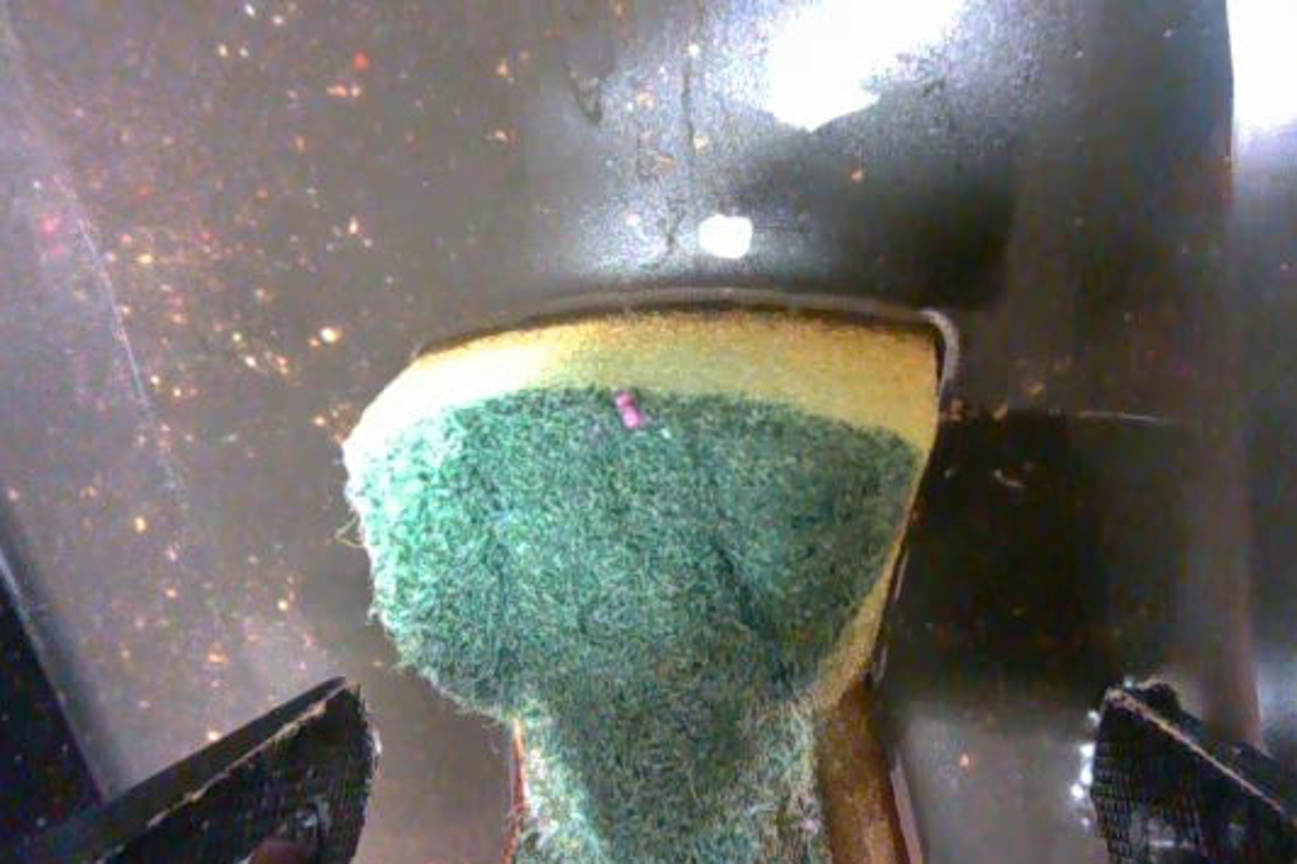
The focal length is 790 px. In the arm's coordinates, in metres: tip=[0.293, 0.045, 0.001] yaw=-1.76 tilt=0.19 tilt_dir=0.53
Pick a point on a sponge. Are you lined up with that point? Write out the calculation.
Sponge: at (633, 483)
Where the gripper would land: (725, 724)
Offset right in the image: about -0.008 m
Offset up in the image: about 0.035 m
Image right, in the arm's axes = (cos(yaw), sin(yaw)) = (cos(-1.76), sin(-1.76)) = (-0.188, -0.982)
Image up, in the arm's axes = (-sin(yaw), cos(yaw)) = (0.982, -0.188)
Move = offset right * image right + offset up * image up = -0.008 * (-0.188, -0.982) + 0.035 * (0.982, -0.188) = (0.036, 0.001) m
Target = tip + move = (0.293, 0.045) + (0.036, 0.001) = (0.329, 0.046) m
Distance to move = sqrt(0.036^2 + 0.001^2) = 0.036 m
Lined up (within 0.02 m)? 0.036 >= 0.02, so no
